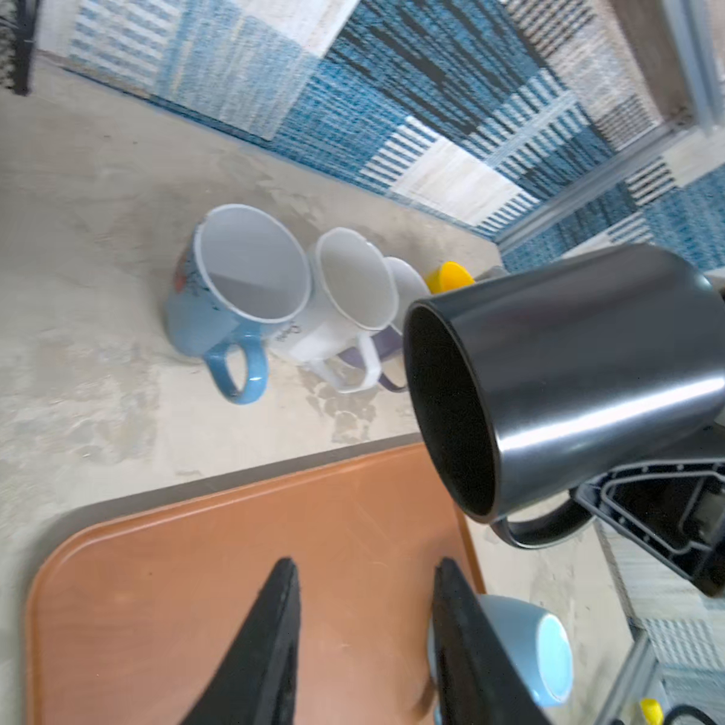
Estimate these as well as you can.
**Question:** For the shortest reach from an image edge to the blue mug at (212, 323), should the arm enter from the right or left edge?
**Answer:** Left

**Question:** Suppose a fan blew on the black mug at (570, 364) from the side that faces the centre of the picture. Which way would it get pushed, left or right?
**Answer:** Right

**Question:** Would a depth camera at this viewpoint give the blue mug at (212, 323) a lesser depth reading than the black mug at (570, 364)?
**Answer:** No

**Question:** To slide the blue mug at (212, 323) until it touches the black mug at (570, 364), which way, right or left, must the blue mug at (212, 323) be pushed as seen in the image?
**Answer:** Right

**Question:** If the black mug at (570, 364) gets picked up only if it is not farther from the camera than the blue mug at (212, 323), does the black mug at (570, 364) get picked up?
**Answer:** Yes

